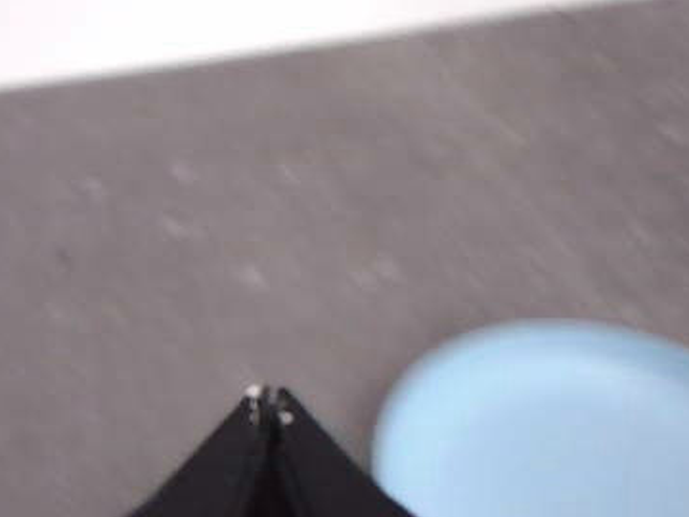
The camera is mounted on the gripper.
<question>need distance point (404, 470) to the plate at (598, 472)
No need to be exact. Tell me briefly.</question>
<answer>9 cm</answer>
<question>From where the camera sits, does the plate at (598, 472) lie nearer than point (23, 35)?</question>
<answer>yes</answer>
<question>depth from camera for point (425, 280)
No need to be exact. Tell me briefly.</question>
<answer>Close to 54 cm.</answer>
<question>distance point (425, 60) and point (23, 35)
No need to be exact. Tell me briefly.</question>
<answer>36 cm or so.</answer>
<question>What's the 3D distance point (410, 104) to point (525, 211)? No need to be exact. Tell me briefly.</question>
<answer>Somewhere around 18 cm.</answer>
